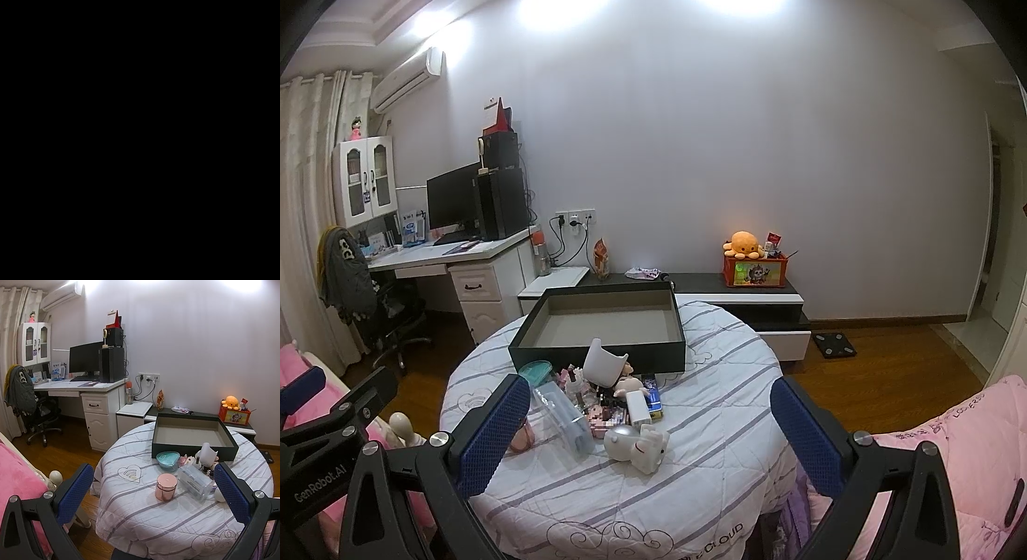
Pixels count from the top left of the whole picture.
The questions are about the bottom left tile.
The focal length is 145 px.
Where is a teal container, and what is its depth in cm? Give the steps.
Position in the image: (167, 460)
Endpoints: (157, 460), (179, 462)
Span in pixels = sqrt((179 - 157)^2 + (462 - 460)^2) = 22 px
True span ≈ 6.3 cm
Distance = focal length * true span / span in pixels = 145 * 6.3 / 22 = 41.5 cm
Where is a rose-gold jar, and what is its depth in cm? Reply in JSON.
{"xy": [165, 487], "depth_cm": 28.0}
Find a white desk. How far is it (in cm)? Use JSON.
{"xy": [90, 398], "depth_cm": 127.7}
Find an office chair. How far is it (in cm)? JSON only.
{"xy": [38, 412], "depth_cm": 139.4}
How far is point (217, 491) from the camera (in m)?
0.287
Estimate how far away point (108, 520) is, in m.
0.285
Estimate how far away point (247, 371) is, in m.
1.321
